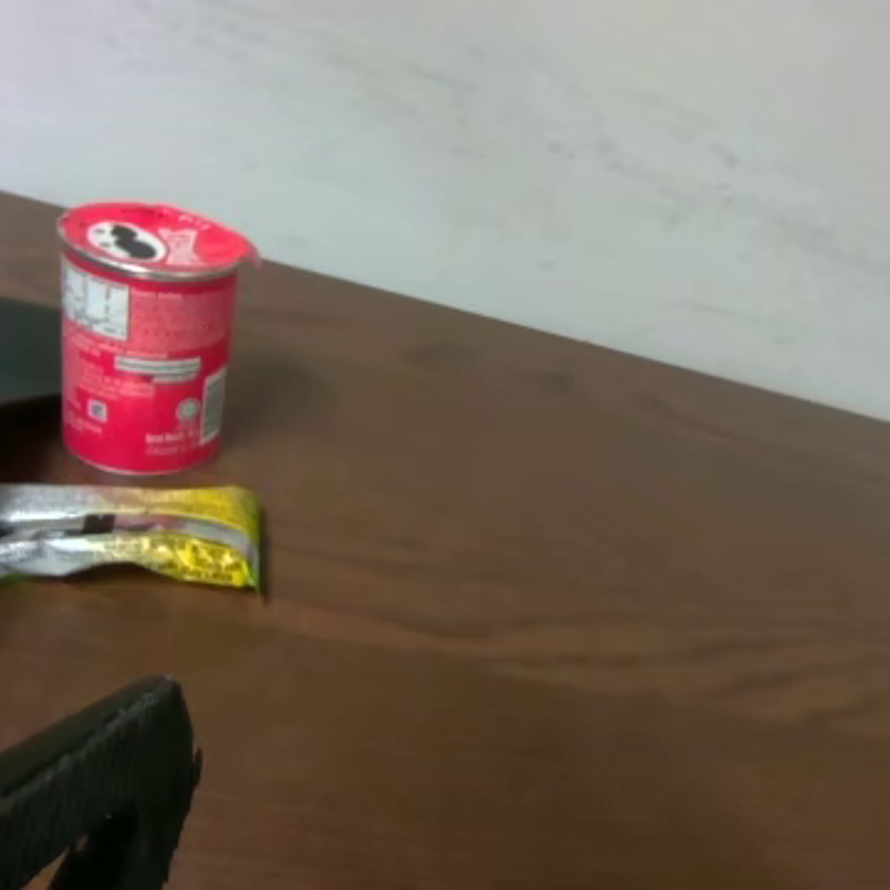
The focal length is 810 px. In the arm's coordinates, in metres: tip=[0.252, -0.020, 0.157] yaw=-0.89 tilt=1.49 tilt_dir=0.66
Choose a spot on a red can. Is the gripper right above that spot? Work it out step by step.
Red can: at (154, 260)
Going straight down, the gripper lands: below the image
Gap right in the image: about -0.155 m
Gap up in the image: about 0.248 m
Image right, in the arm's axes = (cos(yaw), sin(yaw)) = (cos(-0.89), sin(-0.89)) = (0.629, -0.777)
Image up, in the arm's axes = (-sin(yaw), cos(yaw)) = (0.777, 0.629)
Move = gap right * image right + gap up * image up = -0.155 * (0.629, -0.777) + 0.248 * (0.777, 0.629) = (0.095, 0.276) m
New position = tip + move = (0.252, -0.020) + (0.095, 0.276) = (0.347, 0.256) m
Length of the move = sqrt(0.095^2 + 0.276^2) = 0.292 m
Lined up (within 0.02 m)? 0.292 >= 0.02, so no
